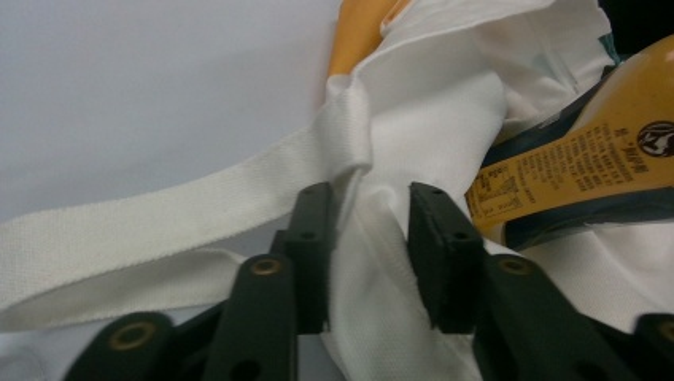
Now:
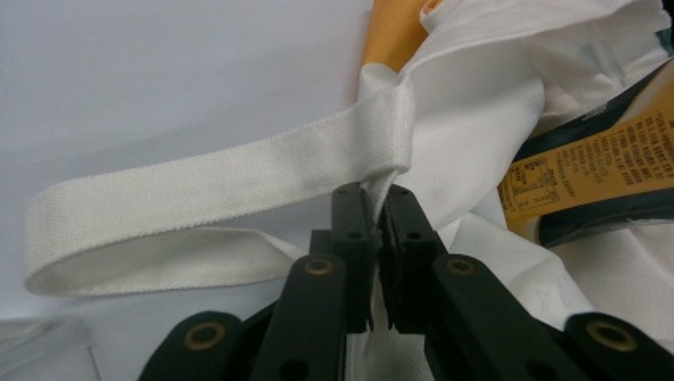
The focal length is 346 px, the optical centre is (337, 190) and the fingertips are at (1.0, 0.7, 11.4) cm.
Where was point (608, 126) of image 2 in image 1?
[562, 134]
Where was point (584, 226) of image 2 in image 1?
[547, 230]
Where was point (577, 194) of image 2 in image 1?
[537, 200]
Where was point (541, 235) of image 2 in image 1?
[507, 240]
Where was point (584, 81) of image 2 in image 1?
[540, 89]
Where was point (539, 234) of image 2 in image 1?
[506, 239]
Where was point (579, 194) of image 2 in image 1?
[538, 200]
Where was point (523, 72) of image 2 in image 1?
[482, 73]
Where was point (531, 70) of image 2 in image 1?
[489, 72]
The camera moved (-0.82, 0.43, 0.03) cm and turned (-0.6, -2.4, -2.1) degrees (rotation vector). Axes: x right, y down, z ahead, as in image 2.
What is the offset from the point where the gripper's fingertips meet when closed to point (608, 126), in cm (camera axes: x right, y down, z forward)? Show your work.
In image 1: (562, 134)
Lens distortion: small
Without the rotation = (562, 134) rotated by (0.6, 2.4, 2.1) degrees = (586, 137)
Disparity in x = 586 - 608 = -22 px
Pixels from centre = 586 - 337 = 249 px
Depth = (focal length * move right - pixels from centre * move ahead) / disparity = (346 * (-0.82) - 249 * 0.03) / (-22) = (-283.72 - 7.47) / (-22) = -291.19 / (-22) = 13.2 cm
Right of the camera ≈ 10.5 cm
Down from the camera ≈ -2.5 cm
From the fingertips = (right, down, depth) - fingertips = (10.5, -2.5, 13.2) - (1.0, 0.7, 11.4) = (9.5, -3.2, 1.8) cm
Between the fingers? no
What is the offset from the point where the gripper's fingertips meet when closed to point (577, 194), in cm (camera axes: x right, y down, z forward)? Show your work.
In image 1: (537, 200)
Lens distortion: small
Without the rotation = (537, 200) rotated by (0.6, 2.4, 2.1) degrees = (556, 204)
Disparity in x = 556 - 577 = -21 px
Pixels from centre = 556 - 337 = 219 px
Depth = (focal length * move right - pixels from centre * move ahead) / disparity = (346 * (-0.82) - 219 * 0.03) / (-21) = (-283.72 - 6.57) / (-21) = -290.29 / (-21) = 13.8 cm
Right of the camera ≈ 9.7 cm
Down from the camera ≈ 0.2 cm
From the fingertips = (right, down, depth) - fingertips = (9.7, 0.2, 13.8) - (1.0, 0.7, 11.4) = (8.7, -0.5, 2.4) cm
Between the fingers? no
